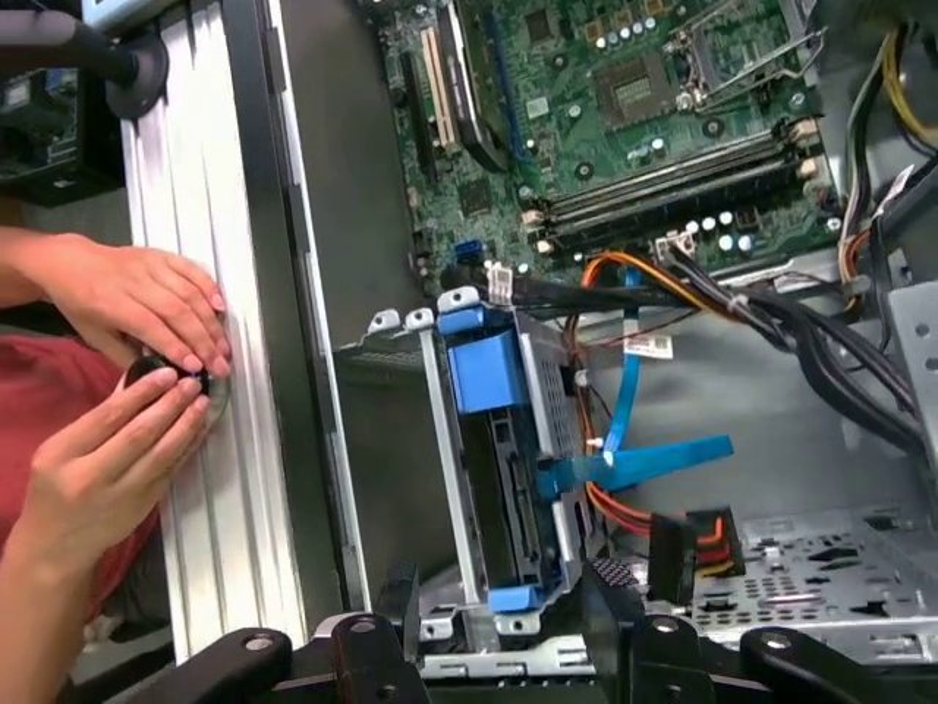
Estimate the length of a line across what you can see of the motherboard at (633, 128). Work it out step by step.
True size ~ 25.4 cm
Opposite edges: (400, 147), (815, 114)
Size in pixels = sqrt((815 - 400)**2 + (147 - 114)**2) = 416 px
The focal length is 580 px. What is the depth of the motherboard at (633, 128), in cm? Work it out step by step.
Depth = focal length * true size / size in pixels = 580 * 25.4 / 416 = 35.4 cm
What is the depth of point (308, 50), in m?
0.293
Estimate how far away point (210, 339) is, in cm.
46.1
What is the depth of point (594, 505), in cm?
27.3
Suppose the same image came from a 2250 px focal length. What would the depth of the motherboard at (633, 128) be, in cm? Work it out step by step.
Depth = focal length * true size / size in pixels = 2250 * 25.4 / 416 = 137.4 cm
